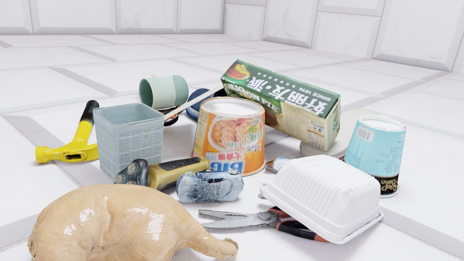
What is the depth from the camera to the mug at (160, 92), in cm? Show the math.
Edges: (139, 92), (188, 92)
Physical size across the view ≈ 12.8 cm
Apparent size = 188 - 139 = 49 px
Focal length ≈ 330 px
Distance = focal length × physical size / apparent size = 330 × 12.8 / 49 = 86.2 cm
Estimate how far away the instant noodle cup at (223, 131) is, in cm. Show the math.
Edges: (242, 98), (242, 176)
Physical size across the view ≈ 14.9 cm
Apparent size = 176 - 98 = 78 px
Distance = focal length × physical size / apparent size = 330 × 14.9 / 78 = 63.0 cm
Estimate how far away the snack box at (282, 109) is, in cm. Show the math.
Edges: (221, 77), (340, 128)
Physical size across the view ≈ 26.1 cm
Apparent size = √((340 - 221)² + (128 - 77)²) = 129 px
Distance = focal length × physical size / apparent size = 330 × 26.1 / 129 = 66.8 cm
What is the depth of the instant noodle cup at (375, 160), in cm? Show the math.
Edges: (381, 115), (381, 197)
Physical size across the view ≈ 14.6 cm
Apparent size = 197 - 115 = 82 px
Distance = focal length × physical size / apparent size = 330 × 14.6 / 82 = 58.8 cm
